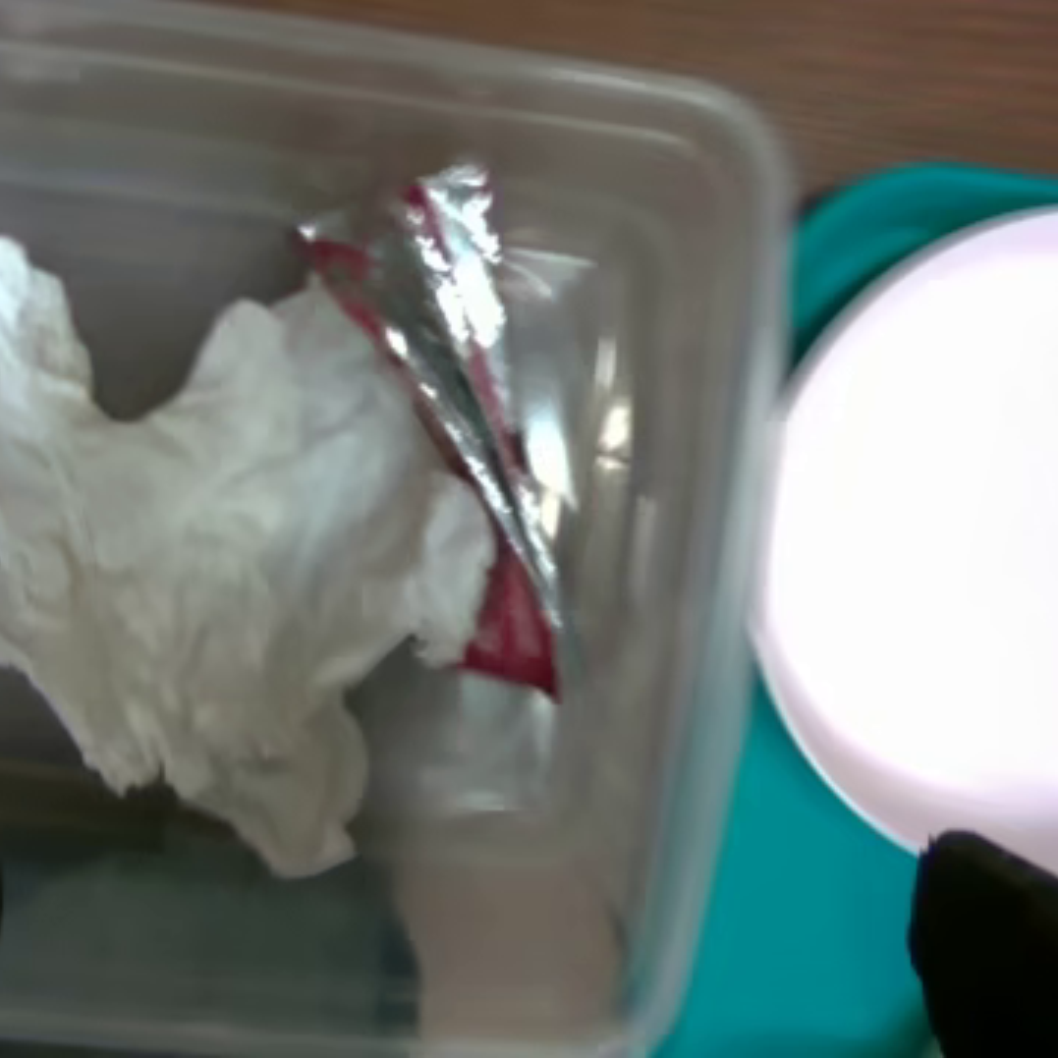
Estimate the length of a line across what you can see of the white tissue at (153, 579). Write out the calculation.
True size: about 12.8 cm
Opposite edges: (73, 738), (301, 291)
Size in the image = sqrt((301 - 73)^2 + (738 - 291)^2) = 502 px
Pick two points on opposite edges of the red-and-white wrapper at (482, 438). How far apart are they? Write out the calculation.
True size: about 10.7 cm
Opposite edges: (391, 199), (559, 636)
Size in the image = sqrt((559 - 391)^2 + (636 - 199)^2) = 468 px
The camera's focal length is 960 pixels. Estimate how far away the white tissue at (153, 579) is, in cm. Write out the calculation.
Distance = focal length * true size / size in the image = 960 * 12.8 / 502 = 24.5 cm
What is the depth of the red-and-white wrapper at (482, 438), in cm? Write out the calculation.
Distance = focal length * true size / size in the image = 960 * 10.7 / 468 = 21.9 cm
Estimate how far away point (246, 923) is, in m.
0.281
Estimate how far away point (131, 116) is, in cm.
25.6
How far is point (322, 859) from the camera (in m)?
0.239
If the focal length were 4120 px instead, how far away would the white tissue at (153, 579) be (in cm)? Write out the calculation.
Distance = focal length * true size / size in the image = 4120 * 12.8 / 502 = 105.1 cm
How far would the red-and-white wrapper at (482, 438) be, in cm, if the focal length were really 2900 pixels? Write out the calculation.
Distance = focal length * true size / size in the image = 2900 * 10.7 / 468 = 66.3 cm
